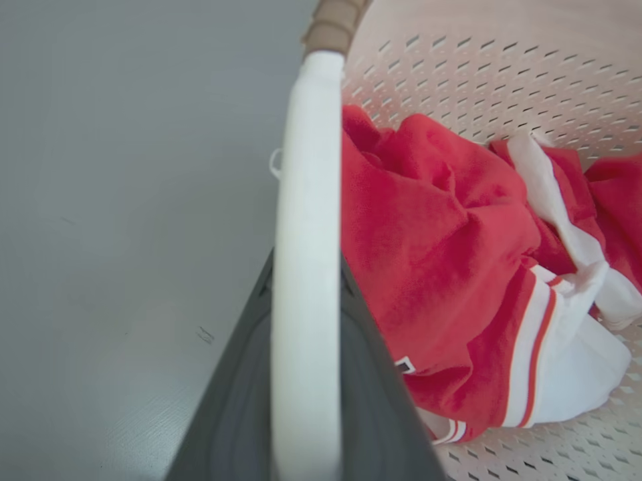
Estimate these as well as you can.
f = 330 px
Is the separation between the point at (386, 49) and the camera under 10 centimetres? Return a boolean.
false
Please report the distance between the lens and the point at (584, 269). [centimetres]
~19.0 centimetres
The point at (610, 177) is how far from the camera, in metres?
~0.206 metres
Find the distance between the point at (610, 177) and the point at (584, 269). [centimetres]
~6.4 centimetres
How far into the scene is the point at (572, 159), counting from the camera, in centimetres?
~20.1 centimetres
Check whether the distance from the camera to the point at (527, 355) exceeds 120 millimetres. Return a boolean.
true
